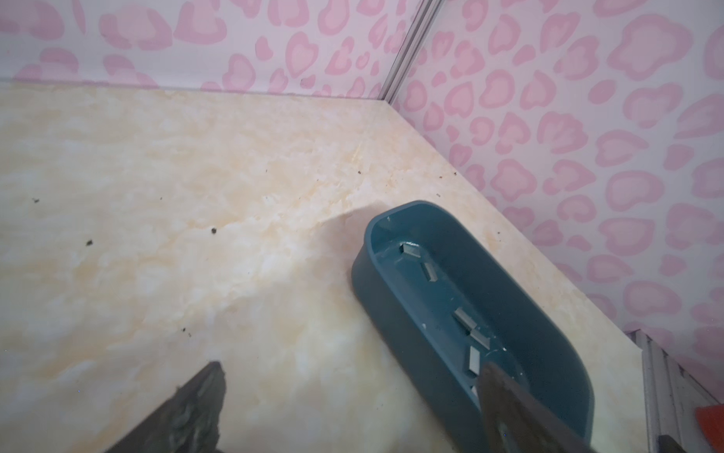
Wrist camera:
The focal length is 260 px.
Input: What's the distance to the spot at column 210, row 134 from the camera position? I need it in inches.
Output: ~13.1 inches
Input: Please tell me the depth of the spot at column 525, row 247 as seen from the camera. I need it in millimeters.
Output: ~528 millimeters
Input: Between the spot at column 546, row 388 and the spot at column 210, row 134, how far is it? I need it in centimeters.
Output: ~48.1 centimeters
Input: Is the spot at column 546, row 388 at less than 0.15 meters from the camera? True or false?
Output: false
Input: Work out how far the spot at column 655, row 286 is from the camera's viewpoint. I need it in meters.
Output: ~0.509 meters
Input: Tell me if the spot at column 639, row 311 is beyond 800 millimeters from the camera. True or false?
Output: false
